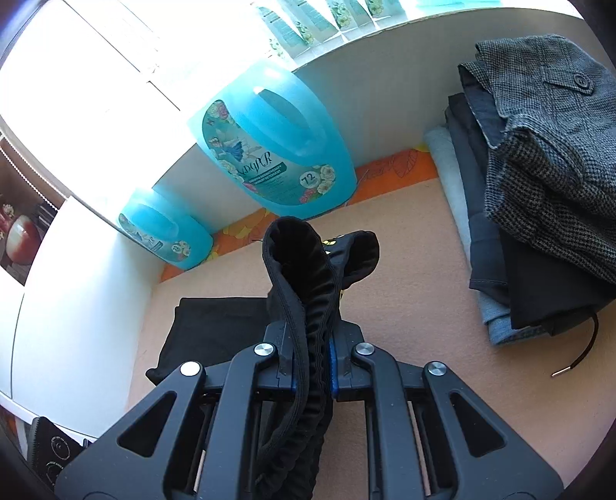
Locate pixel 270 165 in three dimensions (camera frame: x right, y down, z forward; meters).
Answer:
(-0.046, -0.093, 0.273)

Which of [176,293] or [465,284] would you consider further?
[176,293]

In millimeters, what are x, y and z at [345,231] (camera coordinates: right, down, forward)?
(45, -14, 294)

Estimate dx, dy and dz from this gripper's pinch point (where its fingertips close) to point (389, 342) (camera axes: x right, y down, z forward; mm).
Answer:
(71, 54, 63)

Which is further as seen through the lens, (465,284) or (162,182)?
(162,182)

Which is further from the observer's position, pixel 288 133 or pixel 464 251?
pixel 288 133

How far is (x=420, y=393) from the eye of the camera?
0.061m

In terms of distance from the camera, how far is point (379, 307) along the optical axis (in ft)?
0.712

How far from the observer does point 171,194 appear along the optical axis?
1.364 ft

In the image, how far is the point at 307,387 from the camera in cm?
6.7

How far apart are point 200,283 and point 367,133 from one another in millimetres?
405

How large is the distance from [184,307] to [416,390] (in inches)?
17.41

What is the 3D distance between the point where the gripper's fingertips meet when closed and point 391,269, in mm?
133

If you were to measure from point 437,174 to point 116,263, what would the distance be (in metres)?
0.777

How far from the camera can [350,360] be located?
0.076 meters

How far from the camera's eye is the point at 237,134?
0.779ft

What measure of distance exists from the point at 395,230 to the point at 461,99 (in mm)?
173

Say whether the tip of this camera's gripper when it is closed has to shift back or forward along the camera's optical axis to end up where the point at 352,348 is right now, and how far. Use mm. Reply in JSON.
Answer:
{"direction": "back", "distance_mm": 49}

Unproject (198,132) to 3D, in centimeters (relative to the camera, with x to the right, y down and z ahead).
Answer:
(-13.3, -13.3, 24.0)

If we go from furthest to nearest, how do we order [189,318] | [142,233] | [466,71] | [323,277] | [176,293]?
[176,293], [142,233], [189,318], [466,71], [323,277]

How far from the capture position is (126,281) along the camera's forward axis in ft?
1.740

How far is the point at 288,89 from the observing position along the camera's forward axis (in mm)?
214

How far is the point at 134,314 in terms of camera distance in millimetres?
524

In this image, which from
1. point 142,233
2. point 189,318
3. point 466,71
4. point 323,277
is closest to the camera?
point 323,277

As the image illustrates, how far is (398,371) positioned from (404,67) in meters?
0.300

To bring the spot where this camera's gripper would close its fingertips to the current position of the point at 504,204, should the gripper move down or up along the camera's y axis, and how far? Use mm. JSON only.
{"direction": "up", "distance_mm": 58}

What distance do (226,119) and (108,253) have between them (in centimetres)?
58.2
